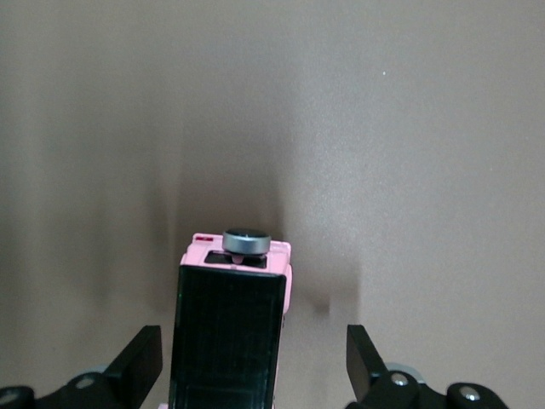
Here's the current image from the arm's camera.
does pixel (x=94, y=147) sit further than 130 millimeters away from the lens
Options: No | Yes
Yes
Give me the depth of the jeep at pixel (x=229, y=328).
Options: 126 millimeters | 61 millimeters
126 millimeters
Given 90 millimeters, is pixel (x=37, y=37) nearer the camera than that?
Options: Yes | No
No
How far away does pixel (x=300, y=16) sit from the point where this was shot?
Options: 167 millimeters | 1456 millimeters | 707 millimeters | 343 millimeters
167 millimeters
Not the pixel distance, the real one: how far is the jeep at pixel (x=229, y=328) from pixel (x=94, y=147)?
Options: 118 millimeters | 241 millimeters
118 millimeters
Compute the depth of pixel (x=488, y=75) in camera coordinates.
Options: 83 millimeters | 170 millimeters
170 millimeters
